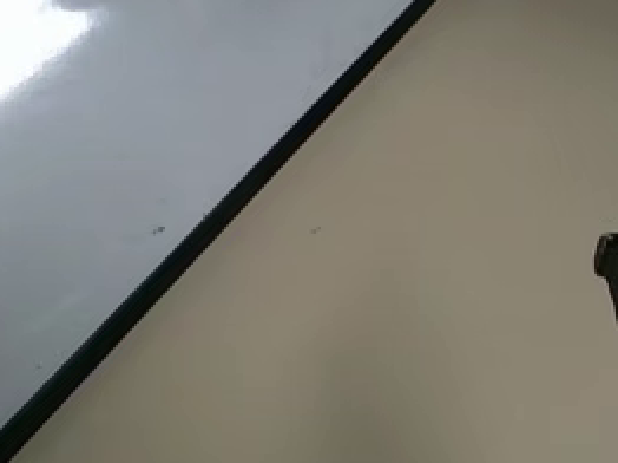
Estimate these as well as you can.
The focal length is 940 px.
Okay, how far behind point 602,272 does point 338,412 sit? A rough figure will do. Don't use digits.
Seventy-two millimetres

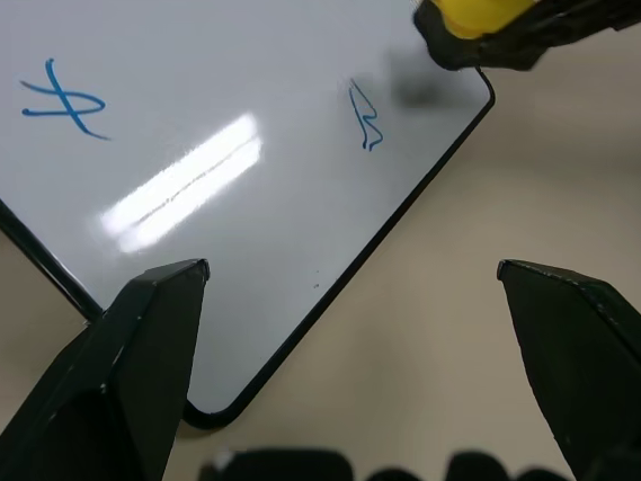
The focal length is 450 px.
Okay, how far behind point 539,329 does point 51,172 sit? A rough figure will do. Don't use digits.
Fifty-four millimetres

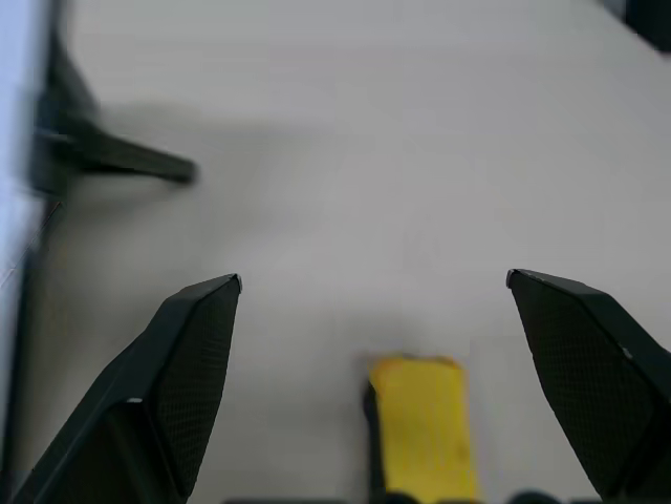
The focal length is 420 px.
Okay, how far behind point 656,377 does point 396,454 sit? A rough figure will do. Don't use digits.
Seventy-seven millimetres

